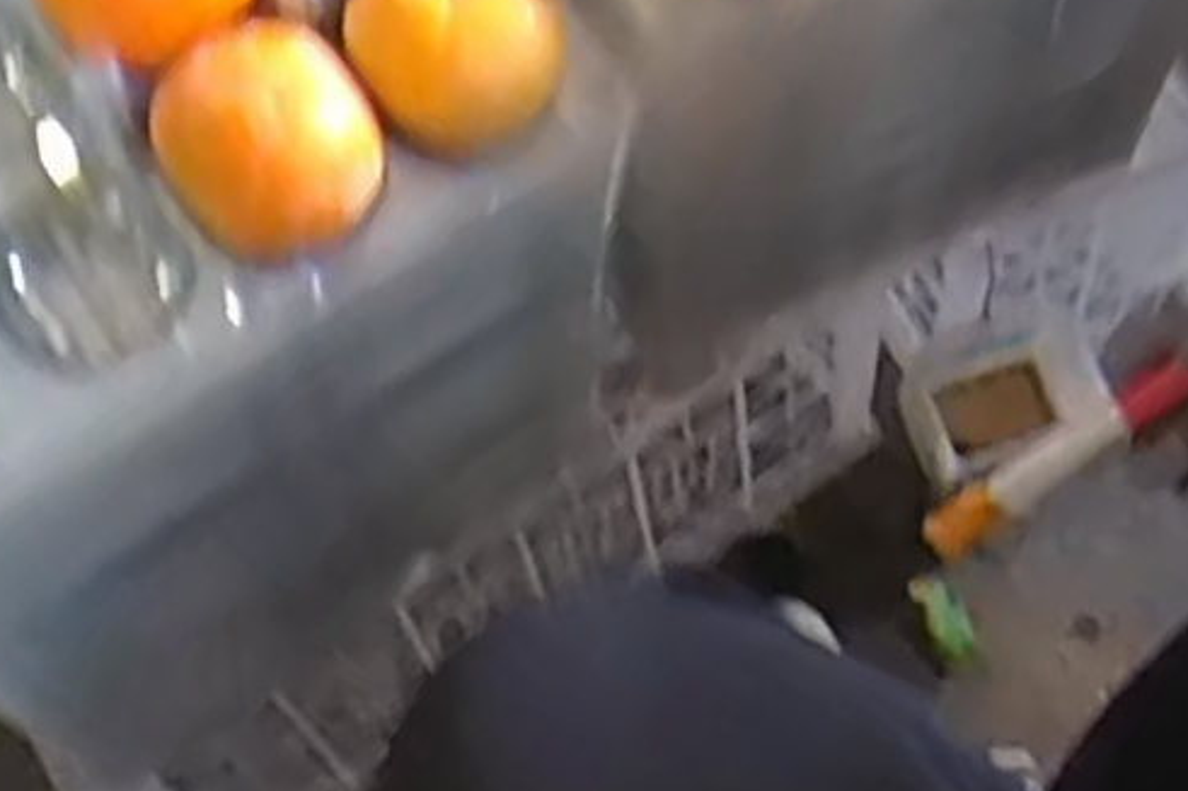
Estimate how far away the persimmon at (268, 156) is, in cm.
40.5
